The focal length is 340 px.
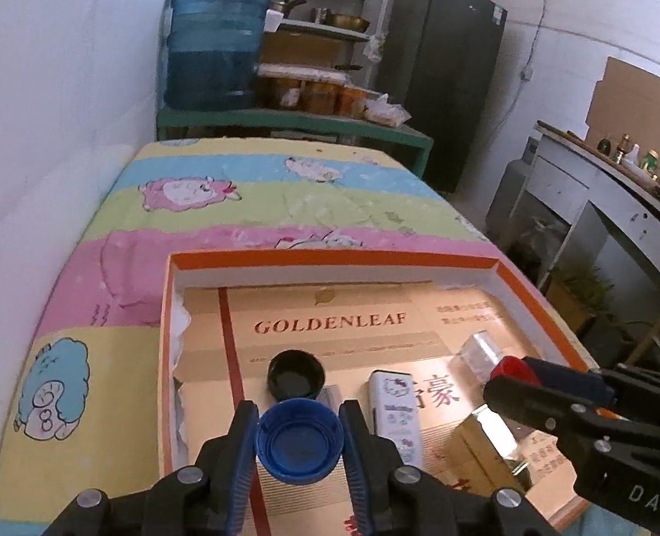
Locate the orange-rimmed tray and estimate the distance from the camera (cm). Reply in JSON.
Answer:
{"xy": [332, 260], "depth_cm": 25.7}

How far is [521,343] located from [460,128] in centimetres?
213.1

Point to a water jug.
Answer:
(212, 47)

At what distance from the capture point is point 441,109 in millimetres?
1880

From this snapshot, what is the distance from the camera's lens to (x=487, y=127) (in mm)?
2053

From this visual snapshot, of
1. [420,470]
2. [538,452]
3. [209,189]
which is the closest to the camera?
[420,470]

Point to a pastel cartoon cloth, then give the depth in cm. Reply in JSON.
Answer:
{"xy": [248, 201], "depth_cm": 37.0}

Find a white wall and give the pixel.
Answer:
(0, 157)

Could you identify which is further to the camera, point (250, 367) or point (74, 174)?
point (74, 174)

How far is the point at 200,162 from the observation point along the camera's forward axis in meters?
0.466

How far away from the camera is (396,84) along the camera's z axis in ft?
5.931

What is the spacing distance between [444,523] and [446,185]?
95.98 inches

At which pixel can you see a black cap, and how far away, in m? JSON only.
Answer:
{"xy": [296, 374], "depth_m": 0.174}

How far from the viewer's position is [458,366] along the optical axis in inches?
8.59

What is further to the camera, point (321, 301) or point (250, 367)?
point (321, 301)

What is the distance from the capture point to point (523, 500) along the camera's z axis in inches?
2.28

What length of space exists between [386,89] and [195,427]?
2.152m

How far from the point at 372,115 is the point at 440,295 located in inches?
33.85

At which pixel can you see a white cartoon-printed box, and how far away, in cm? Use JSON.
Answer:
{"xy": [395, 417], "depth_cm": 16.2}

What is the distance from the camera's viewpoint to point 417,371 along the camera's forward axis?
207mm

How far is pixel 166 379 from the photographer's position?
0.144 metres

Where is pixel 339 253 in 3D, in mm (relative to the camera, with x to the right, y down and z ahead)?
(7, -11, 256)

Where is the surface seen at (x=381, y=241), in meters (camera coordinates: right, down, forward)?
(0.053, -0.028, 0.350)
